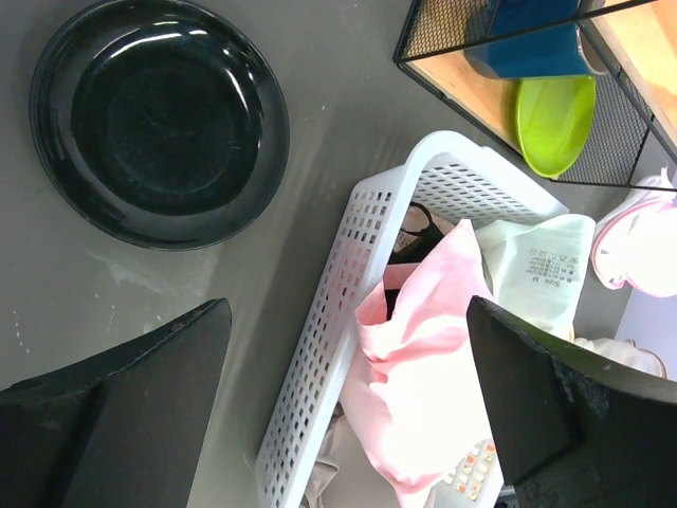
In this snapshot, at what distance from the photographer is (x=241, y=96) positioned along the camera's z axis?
279mm

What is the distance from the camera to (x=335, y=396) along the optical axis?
0.842ft

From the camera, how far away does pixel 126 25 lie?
229 millimetres

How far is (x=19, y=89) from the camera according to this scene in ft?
0.73

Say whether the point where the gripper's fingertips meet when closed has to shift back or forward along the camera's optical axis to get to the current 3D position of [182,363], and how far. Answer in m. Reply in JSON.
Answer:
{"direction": "back", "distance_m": 0.041}

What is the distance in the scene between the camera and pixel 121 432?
80 millimetres

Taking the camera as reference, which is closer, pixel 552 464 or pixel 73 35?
pixel 552 464

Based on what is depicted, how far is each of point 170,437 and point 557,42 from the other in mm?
346

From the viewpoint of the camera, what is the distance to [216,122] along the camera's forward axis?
0.914ft

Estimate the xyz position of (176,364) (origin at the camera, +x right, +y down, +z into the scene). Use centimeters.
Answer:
(-4.3, 2.8, 10.4)

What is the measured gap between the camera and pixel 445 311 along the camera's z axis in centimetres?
26.7

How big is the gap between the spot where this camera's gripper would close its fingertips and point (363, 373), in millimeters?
114

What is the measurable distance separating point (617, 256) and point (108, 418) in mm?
738

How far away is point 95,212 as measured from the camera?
0.807ft

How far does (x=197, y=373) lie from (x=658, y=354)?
92.3 centimetres

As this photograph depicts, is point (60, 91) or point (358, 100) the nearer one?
point (60, 91)

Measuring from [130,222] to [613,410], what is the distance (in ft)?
0.87

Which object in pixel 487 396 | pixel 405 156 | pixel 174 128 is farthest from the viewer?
pixel 405 156

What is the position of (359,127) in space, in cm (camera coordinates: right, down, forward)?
(1.3, -10.8, 34.9)

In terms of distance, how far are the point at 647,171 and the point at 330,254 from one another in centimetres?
58.0

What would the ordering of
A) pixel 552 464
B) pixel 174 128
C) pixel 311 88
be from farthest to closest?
pixel 311 88
pixel 174 128
pixel 552 464

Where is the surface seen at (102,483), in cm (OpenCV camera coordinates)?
(-4.4, 4.2, 7.5)

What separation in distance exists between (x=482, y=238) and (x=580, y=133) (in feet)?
0.79

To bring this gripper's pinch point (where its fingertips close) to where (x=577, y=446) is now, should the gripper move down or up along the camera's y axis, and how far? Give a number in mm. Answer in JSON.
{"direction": "down", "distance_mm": 17}

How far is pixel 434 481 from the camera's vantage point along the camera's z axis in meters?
0.27

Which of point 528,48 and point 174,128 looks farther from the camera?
point 528,48

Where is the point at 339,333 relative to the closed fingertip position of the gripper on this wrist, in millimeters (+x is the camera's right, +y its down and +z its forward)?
(-4, 32, 119)
